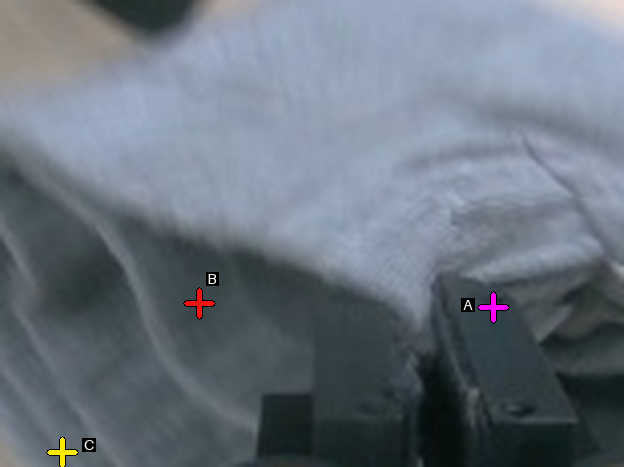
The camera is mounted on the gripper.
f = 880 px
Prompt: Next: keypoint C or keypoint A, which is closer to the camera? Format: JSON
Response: {"value": "keypoint A"}

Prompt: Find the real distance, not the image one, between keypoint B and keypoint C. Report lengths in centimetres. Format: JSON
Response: {"value_cm": 4.3}

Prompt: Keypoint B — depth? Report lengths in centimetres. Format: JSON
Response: {"value_cm": 18.9}

